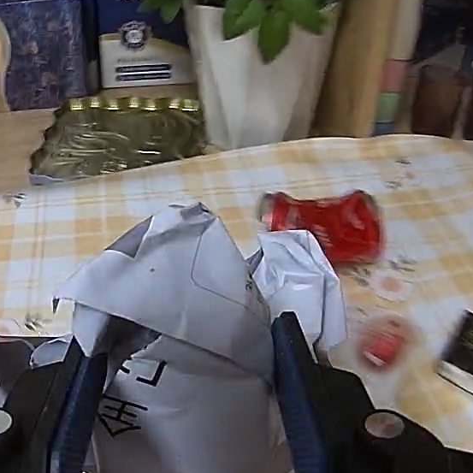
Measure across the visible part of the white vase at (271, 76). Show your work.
Actual size ≈ 13.9 cm
Opposite edges: (197, 76), (322, 77)
Size in pixels = √((322 − 197)² + (77 − 76)²) = 125 px
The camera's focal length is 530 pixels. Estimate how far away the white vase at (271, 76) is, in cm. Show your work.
Distance = focal length × actual size ÷ size in pixels = 530 × 13.9 ÷ 125 = 58.9 cm
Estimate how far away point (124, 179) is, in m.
0.529
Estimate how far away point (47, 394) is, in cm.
8.3
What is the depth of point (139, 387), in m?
0.099
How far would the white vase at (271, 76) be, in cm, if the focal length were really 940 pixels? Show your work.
Distance = focal length × actual size ÷ size in pixels = 940 × 13.9 ÷ 125 = 104.5 cm
